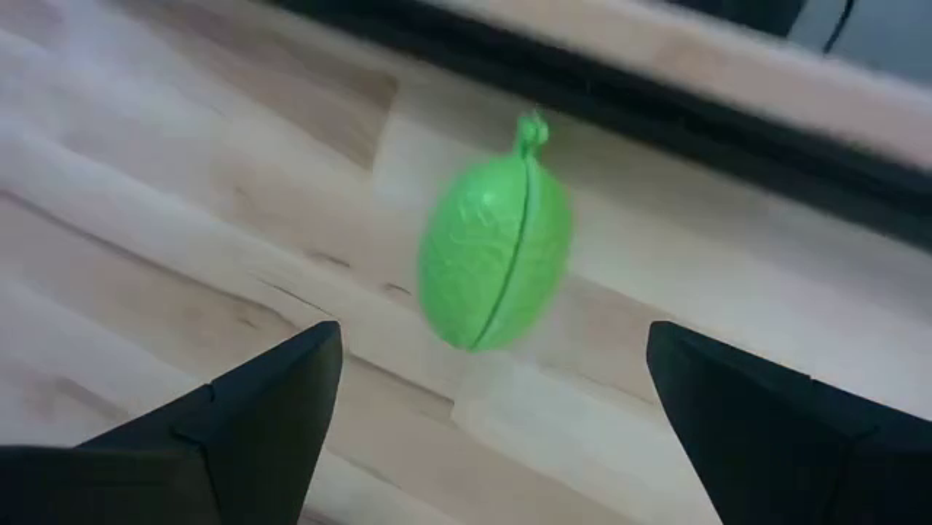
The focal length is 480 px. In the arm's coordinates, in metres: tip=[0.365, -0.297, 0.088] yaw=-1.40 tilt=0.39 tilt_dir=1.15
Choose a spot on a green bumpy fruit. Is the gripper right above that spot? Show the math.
Green bumpy fruit: pixel (497, 238)
Where the gripper would land: (544, 297)
Offset right in the picture ~ -0.014 m
Offset up in the picture ~ 0.020 m
Picture right, in the arm's axes = (cos(yaw), sin(yaw)) = (cos(-1.40), sin(-1.40)) = (0.170, -0.985)
Picture up, in the arm's axes = (-sin(yaw), cos(yaw)) = (0.985, 0.170)
Move = offset right * picture right + offset up * picture up = -0.014 * (0.170, -0.985) + 0.020 * (0.985, 0.170) = (0.017, 0.017) m
New position = tip + move = (0.365, -0.297) + (0.017, 0.017) = (0.382, -0.280) m
Distance to move = sqrt(0.017**2 + 0.017**2) = 0.024 m
Lined up (within 0.02 m)? 0.024 >= 0.02, so no
